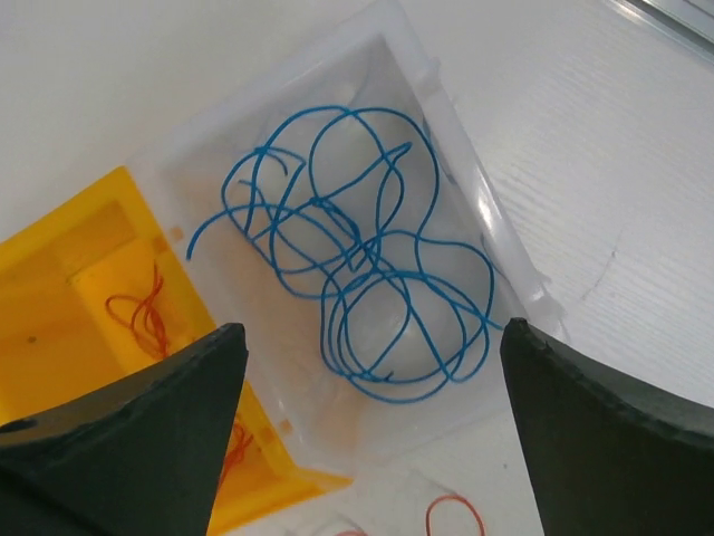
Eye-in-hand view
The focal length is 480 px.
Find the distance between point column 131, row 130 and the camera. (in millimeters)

276 mm

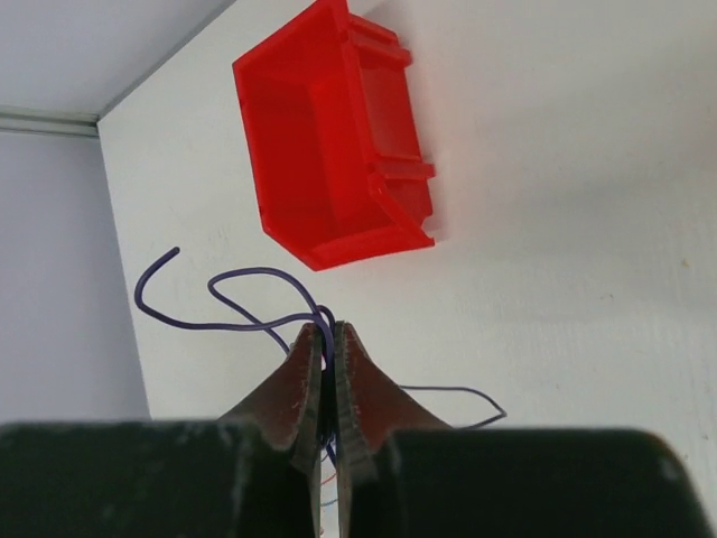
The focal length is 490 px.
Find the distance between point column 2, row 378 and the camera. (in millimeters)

626 mm

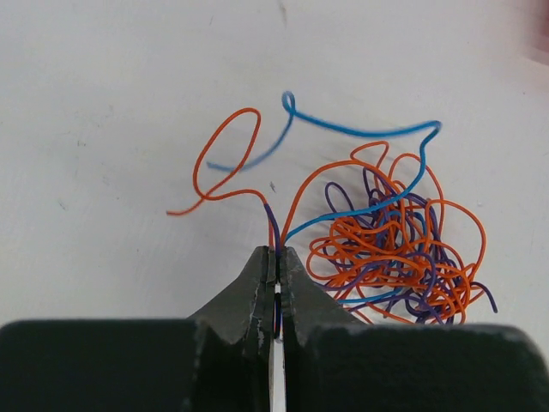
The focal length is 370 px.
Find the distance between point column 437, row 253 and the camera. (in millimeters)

223 mm

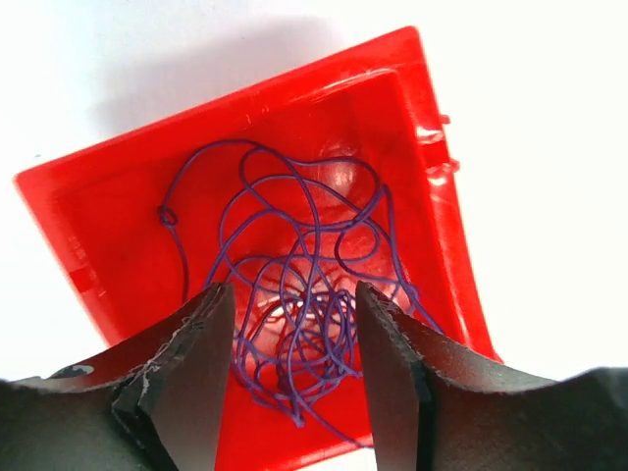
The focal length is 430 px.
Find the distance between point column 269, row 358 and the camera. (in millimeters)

220 mm

